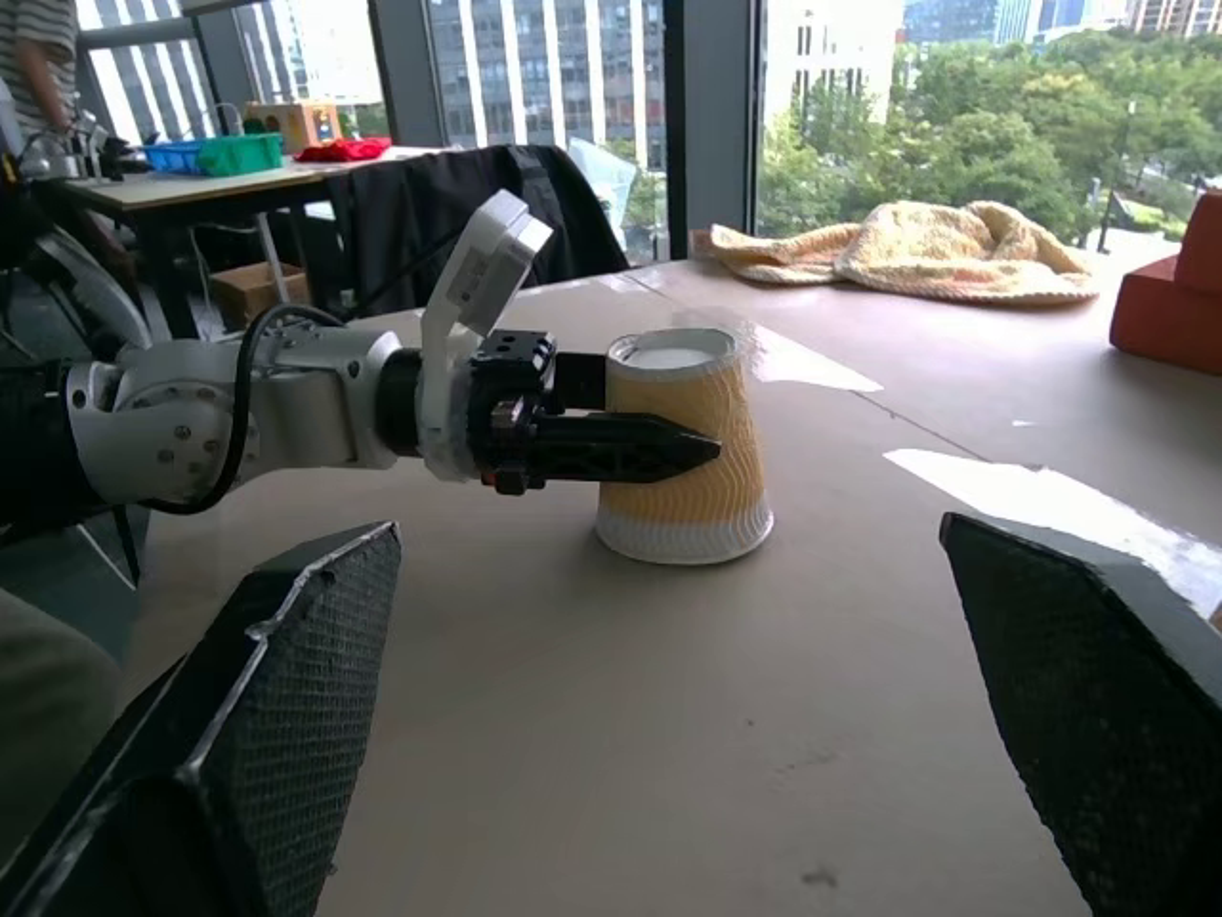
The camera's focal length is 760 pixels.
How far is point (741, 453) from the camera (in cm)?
30.5
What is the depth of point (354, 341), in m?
0.305
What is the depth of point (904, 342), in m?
0.505
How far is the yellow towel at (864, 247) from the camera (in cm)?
62.5
